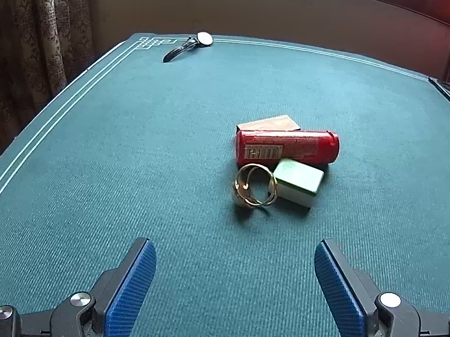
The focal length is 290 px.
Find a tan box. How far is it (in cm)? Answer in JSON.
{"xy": [269, 123], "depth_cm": 28.6}
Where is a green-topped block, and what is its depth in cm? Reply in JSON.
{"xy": [297, 182], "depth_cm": 21.9}
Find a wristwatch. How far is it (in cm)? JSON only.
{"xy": [188, 46], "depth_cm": 45.2}
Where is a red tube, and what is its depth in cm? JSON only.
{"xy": [288, 146], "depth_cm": 23.7}
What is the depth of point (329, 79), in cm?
41.1
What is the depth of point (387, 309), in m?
0.07
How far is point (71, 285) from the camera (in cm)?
16.2
